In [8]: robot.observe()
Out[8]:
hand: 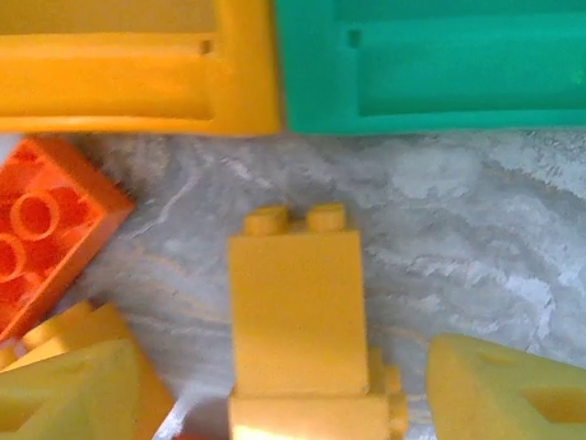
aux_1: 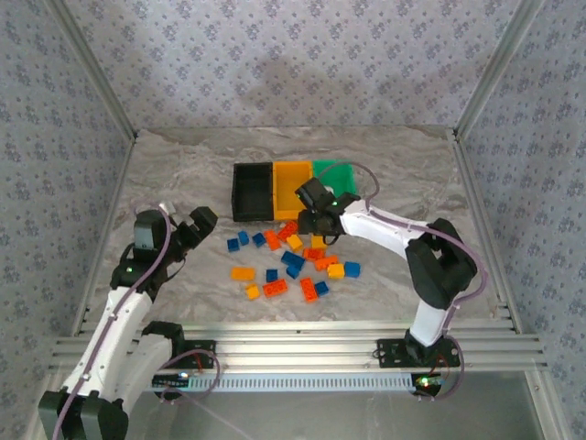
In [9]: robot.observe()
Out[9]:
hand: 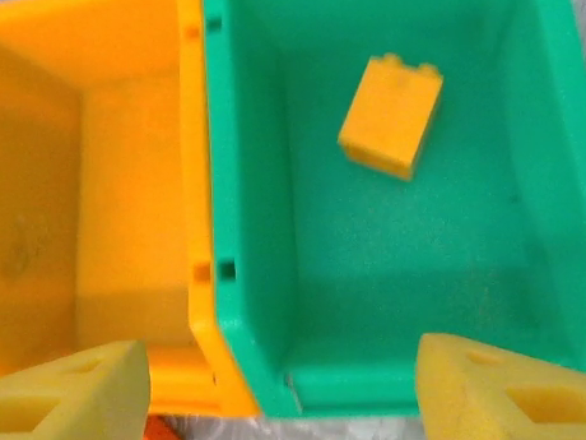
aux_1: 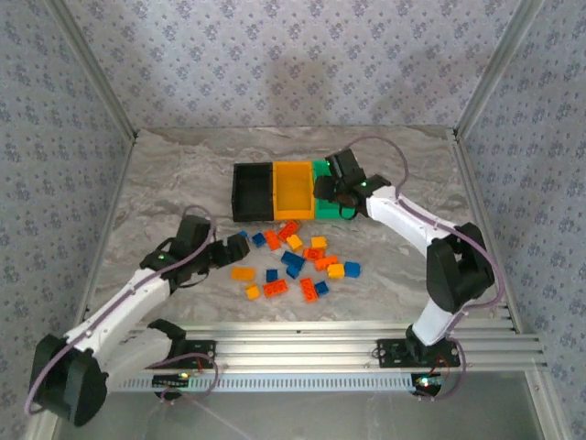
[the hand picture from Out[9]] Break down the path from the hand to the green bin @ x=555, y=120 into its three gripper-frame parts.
right by 8.4 cm, up by 2.2 cm and forward by 7.4 cm

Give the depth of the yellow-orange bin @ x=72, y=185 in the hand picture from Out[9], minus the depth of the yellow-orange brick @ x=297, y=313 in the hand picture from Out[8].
15.0 cm

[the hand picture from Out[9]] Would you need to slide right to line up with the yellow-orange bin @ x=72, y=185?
nope

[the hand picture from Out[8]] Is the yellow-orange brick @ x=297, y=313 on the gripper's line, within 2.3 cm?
yep

